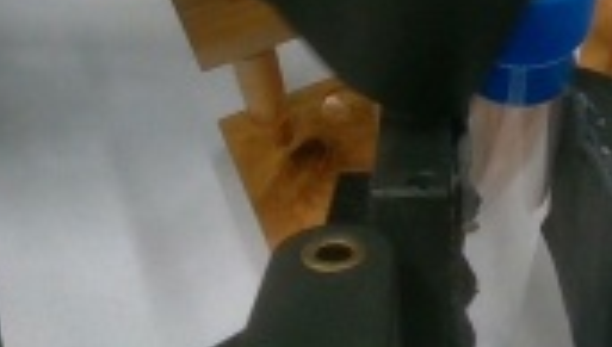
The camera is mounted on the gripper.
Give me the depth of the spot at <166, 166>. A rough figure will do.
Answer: 0.30 m
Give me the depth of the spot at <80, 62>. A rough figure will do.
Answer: 0.34 m
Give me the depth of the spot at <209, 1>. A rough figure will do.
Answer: 0.23 m
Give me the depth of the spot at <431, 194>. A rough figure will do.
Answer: 0.07 m
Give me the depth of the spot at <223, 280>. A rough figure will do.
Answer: 0.27 m
